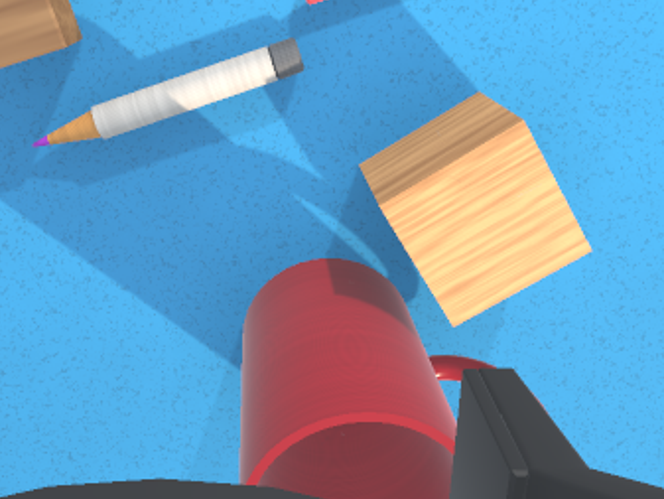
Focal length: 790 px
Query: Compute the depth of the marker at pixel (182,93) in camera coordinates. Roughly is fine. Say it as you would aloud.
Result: Twenty-eight centimetres.
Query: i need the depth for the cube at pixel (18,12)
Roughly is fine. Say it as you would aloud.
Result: Twenty-five centimetres.
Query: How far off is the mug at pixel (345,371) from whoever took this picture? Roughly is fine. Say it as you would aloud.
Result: Twenty-four centimetres.
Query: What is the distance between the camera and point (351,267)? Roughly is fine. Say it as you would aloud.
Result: Thirty-two centimetres.
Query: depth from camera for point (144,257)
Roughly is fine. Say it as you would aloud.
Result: Thirty-two centimetres.
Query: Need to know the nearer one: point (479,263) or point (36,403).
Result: Point (479,263).
